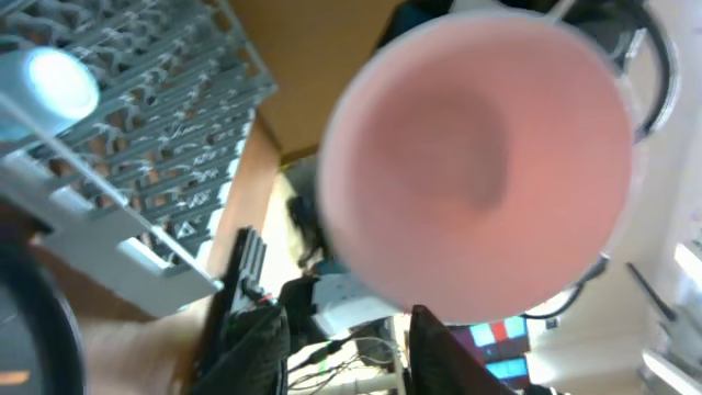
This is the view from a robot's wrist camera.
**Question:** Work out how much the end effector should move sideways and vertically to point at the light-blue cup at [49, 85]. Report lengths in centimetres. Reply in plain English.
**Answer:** Adjust 23.0 cm to the left and 3.1 cm up.

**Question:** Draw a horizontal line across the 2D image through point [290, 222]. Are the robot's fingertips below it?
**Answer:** Yes.

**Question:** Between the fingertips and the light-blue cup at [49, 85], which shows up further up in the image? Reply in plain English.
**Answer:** The light-blue cup at [49, 85] is further up in the image.

